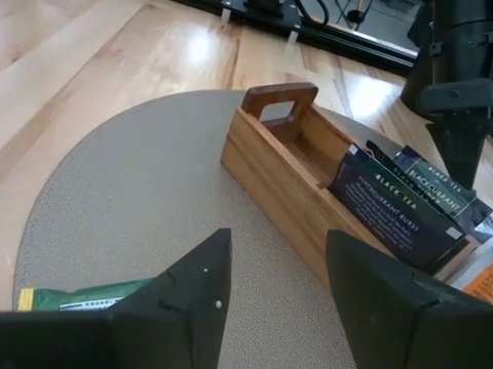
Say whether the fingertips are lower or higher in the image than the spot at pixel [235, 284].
higher
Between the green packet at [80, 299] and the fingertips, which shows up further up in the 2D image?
the fingertips
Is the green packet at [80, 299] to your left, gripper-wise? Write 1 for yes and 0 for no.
1
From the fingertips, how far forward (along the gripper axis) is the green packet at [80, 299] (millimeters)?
approximately 28 millimeters
